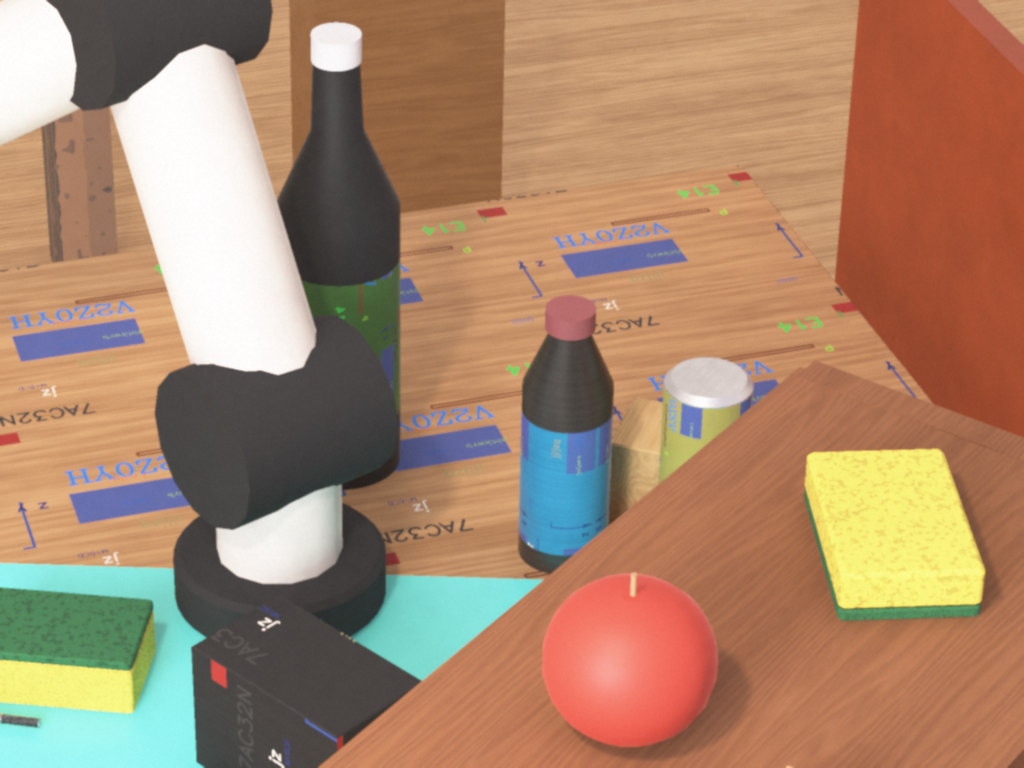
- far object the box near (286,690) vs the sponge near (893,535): The box
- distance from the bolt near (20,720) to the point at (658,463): 0.42m
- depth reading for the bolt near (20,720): 1.74m
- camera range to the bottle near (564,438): 1.83m
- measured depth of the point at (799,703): 1.30m
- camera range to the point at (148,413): 2.03m
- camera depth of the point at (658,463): 1.90m
